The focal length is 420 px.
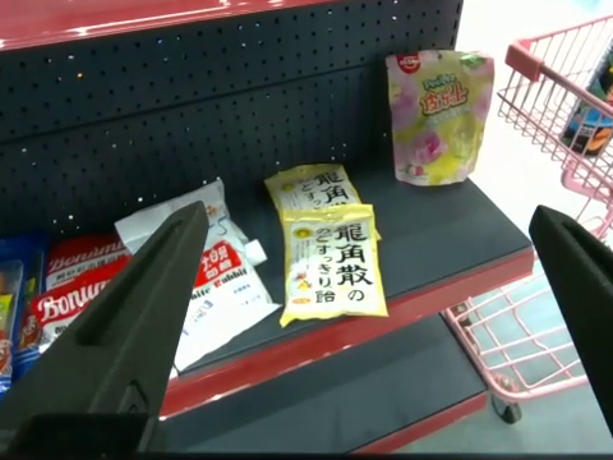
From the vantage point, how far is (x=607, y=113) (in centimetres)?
45.3

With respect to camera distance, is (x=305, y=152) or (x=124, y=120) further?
(x=305, y=152)

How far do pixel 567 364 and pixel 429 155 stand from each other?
26.95 inches

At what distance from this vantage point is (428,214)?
0.640m

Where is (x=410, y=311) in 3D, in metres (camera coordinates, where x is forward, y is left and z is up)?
(0.551, -0.141, -0.109)

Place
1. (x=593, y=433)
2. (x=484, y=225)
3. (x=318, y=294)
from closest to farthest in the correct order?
(x=318, y=294) → (x=484, y=225) → (x=593, y=433)

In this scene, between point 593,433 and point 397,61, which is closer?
point 397,61

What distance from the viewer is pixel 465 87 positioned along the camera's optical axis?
619mm

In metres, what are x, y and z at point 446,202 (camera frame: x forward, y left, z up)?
(0.653, -0.224, 0.043)

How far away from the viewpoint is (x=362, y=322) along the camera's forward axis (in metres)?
0.523

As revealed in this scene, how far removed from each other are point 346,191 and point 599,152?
1.203 feet

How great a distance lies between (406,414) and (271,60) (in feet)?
2.262

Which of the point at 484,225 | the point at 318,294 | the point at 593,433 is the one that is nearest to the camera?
the point at 318,294

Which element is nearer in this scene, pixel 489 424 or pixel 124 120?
pixel 124 120

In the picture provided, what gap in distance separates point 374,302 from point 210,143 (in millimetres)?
338

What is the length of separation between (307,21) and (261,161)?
220 mm

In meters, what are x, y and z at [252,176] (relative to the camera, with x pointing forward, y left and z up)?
(0.697, 0.086, 0.086)

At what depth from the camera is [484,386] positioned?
0.835 m

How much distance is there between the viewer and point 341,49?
0.606m

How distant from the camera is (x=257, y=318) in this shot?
0.520m

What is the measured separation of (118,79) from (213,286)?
0.283 metres

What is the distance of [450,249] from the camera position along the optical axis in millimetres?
590

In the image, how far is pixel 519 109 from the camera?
581 mm
